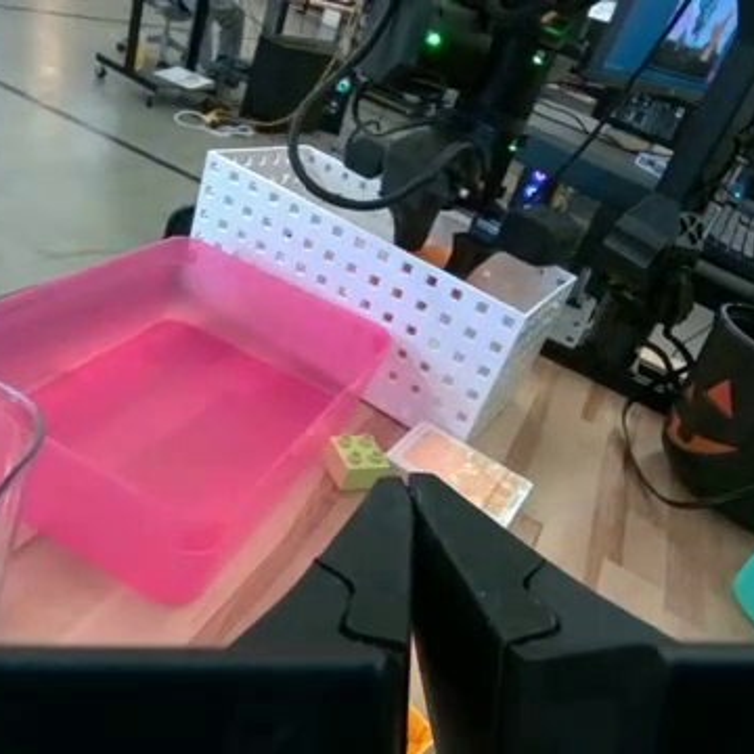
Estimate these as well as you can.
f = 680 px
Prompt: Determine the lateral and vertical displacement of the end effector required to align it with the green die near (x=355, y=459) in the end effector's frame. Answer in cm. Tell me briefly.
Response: Move the gripper 0.5 cm left and 13.7 cm down.

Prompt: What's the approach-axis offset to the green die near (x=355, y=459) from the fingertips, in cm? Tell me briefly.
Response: About 29.2 cm, forward only.

